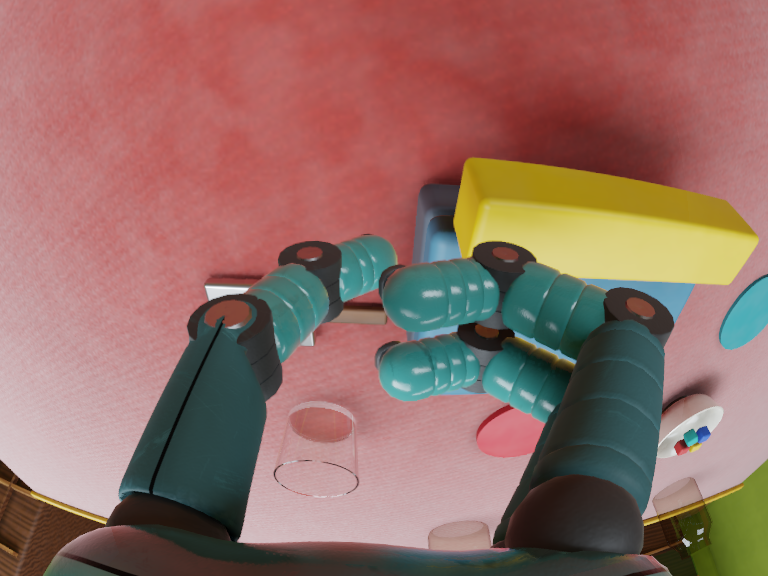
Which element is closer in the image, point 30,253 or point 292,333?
point 292,333

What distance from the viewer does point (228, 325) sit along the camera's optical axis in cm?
7.9

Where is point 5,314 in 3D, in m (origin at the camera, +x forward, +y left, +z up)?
(0.323, 0.467, -0.033)

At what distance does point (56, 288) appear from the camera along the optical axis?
30.3 cm

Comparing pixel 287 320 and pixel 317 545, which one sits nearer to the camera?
pixel 317 545

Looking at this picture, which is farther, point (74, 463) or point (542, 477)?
point (74, 463)

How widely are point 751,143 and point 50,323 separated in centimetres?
73.5

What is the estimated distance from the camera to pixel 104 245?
27.8 cm

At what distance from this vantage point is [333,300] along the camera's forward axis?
111 millimetres

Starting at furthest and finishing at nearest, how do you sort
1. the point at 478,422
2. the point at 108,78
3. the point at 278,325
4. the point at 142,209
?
1. the point at 478,422
2. the point at 142,209
3. the point at 108,78
4. the point at 278,325

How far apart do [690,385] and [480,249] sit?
539 millimetres

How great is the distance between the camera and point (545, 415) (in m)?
0.088

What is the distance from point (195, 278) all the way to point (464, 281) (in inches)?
10.95

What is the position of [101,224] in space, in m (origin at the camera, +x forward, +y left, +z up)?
(0.266, 0.236, 0.053)

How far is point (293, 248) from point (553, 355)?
0.078 metres

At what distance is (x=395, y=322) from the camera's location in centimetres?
8.6

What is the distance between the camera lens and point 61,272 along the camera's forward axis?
0.957ft

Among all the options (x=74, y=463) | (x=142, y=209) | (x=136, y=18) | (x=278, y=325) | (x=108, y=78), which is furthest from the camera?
(x=74, y=463)

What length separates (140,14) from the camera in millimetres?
177

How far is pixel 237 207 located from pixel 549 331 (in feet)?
0.798

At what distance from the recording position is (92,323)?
1.082 ft

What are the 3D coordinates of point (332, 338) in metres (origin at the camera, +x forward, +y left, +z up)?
(0.341, 0.045, -0.044)

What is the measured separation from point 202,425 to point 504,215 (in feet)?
0.417
